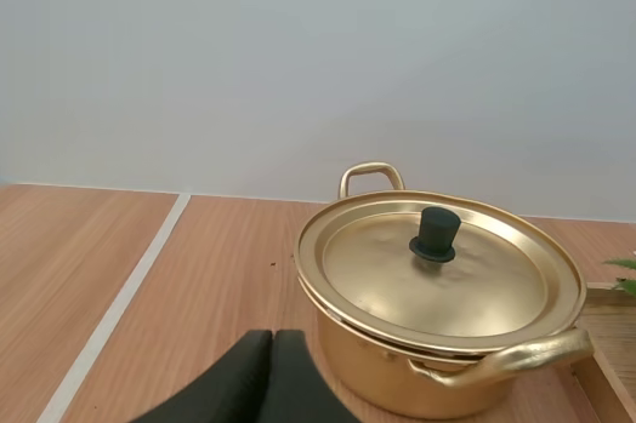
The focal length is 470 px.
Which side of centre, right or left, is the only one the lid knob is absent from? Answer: left
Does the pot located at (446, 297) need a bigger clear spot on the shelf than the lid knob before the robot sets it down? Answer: yes
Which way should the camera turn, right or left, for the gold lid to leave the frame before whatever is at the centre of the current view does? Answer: left
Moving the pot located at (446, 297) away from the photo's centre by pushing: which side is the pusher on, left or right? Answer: left
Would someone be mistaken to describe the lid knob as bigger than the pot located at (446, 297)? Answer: yes
